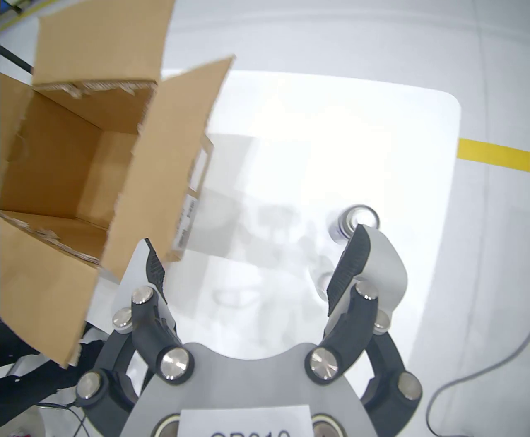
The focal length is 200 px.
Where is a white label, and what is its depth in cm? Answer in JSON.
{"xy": [276, 421], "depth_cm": 4.6}
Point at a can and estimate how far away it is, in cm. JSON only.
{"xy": [357, 214], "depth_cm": 21.9}
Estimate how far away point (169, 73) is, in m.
0.433
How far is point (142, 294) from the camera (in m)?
0.077
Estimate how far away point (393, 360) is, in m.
0.072
